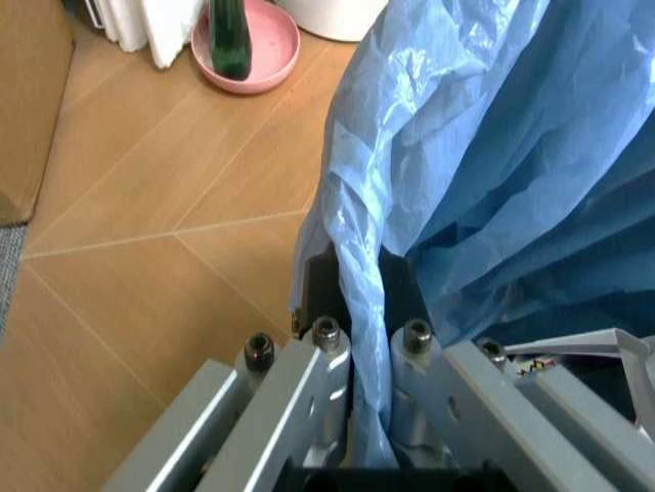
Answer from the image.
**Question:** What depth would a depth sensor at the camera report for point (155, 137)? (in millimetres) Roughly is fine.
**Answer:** 553 millimeters

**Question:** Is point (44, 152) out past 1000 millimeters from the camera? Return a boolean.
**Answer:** false

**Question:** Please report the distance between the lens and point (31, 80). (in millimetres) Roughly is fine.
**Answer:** 478 millimeters

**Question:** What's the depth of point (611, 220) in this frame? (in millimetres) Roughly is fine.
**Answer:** 182 millimeters

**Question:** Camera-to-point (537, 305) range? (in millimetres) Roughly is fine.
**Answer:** 222 millimeters

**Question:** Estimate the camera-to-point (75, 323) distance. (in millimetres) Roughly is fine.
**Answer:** 420 millimeters

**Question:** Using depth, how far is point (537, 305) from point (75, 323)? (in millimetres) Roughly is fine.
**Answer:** 507 millimeters

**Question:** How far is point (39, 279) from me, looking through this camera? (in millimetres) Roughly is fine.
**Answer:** 436 millimeters

